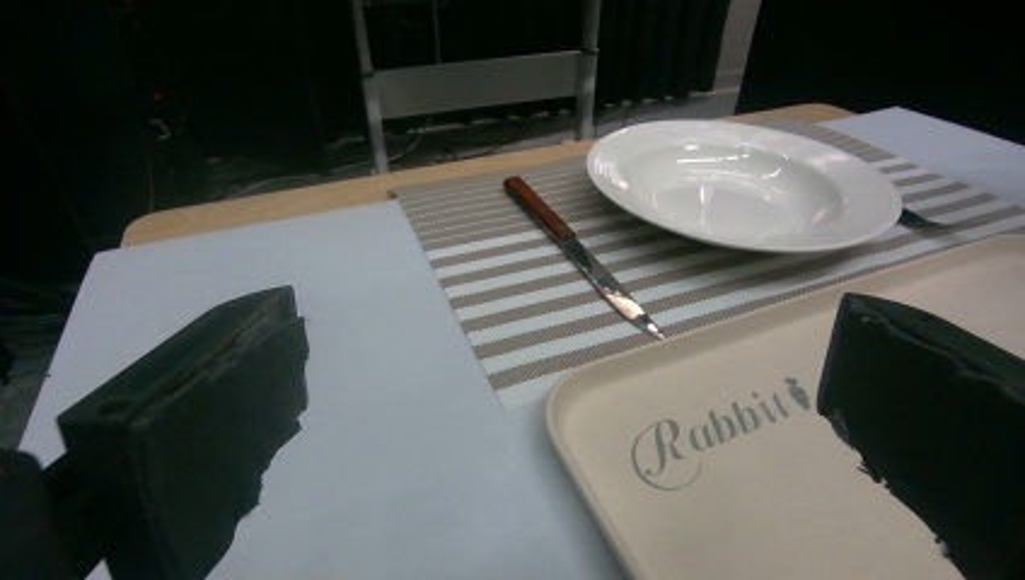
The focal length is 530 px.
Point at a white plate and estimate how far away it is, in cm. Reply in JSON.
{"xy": [740, 187], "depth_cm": 42.2}
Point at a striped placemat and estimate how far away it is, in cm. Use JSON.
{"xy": [542, 327], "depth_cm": 29.6}
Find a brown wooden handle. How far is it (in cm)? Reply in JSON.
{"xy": [520, 192], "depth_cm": 40.9}
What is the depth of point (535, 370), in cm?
26.9
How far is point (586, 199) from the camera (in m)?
0.417
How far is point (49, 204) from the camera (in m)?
1.065
